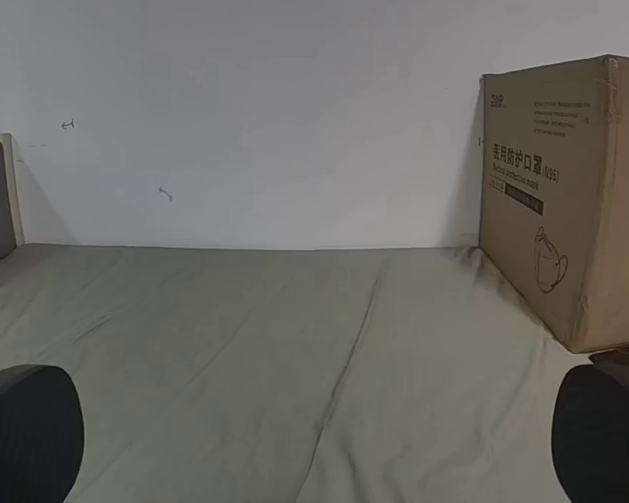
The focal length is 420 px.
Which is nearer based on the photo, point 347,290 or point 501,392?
point 501,392

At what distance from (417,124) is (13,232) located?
134.8 centimetres

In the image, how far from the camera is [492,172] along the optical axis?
1.059m

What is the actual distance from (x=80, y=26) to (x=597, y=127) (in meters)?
1.363

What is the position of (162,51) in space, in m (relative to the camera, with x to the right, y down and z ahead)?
(-0.443, -0.557, 1.063)

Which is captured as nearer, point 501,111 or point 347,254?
point 501,111

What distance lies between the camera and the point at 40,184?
1.214m

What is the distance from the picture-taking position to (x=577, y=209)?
2.089 ft

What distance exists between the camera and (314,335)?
0.766 m

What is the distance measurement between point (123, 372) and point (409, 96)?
0.957m

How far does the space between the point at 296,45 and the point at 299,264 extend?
592 millimetres

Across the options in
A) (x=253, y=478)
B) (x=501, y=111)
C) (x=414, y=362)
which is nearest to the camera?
(x=253, y=478)

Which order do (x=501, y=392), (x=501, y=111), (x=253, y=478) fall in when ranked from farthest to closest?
(x=501, y=111) > (x=501, y=392) > (x=253, y=478)

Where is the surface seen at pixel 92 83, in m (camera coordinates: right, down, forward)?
(-0.684, -0.487, 1.099)

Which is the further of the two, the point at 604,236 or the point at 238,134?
the point at 238,134

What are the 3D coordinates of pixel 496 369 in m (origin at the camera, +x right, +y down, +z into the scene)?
(0.287, 0.198, 0.629)

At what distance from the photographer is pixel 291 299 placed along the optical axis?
90.9 centimetres

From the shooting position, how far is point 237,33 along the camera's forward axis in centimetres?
104.0

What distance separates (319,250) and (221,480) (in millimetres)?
822

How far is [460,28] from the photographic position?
100.7 cm

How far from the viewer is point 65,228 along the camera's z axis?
126.0 cm

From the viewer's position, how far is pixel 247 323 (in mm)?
810

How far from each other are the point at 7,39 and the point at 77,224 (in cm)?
68.9
